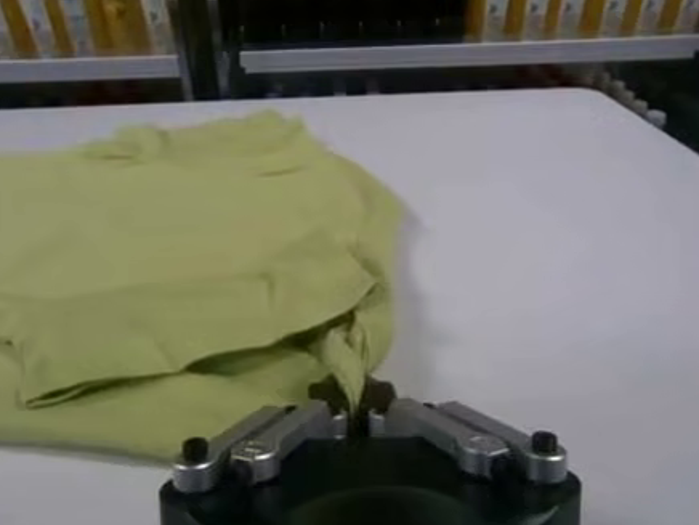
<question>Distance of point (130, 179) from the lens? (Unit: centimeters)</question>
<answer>41.2 cm</answer>
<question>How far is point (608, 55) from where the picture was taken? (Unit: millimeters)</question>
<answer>1037 mm</answer>
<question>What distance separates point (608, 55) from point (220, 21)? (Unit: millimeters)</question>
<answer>730 mm</answer>
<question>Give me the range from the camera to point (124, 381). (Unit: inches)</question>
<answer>9.2 in</answer>
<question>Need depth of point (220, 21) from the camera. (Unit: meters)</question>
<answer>0.907 m</answer>
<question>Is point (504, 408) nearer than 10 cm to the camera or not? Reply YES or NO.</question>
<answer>NO</answer>
